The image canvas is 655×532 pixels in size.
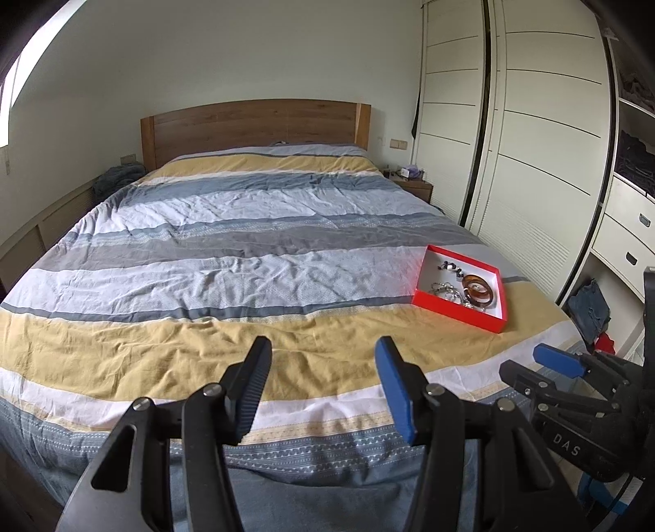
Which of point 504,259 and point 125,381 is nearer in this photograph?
point 125,381

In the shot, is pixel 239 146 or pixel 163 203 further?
pixel 239 146

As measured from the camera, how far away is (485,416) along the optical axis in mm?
62

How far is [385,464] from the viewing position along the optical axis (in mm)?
227

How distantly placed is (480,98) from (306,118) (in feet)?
4.228

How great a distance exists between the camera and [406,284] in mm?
518

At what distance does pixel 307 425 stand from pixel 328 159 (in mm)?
1563

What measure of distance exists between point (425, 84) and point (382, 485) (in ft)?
8.176

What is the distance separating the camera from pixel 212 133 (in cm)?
154.0

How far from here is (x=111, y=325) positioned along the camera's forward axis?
343 mm

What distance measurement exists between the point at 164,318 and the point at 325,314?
0.294 m

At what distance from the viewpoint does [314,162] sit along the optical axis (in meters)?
1.478

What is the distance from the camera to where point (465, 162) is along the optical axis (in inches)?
56.16

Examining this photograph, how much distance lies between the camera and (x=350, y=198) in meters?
1.005

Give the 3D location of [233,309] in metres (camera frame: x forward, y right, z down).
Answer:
(0.422, -0.161, 0.060)

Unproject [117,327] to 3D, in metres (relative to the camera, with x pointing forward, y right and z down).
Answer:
(0.345, -0.385, 0.096)

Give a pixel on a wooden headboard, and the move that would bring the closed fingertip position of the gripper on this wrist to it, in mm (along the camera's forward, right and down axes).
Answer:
[254, 127], offset (1469, -521, -1145)
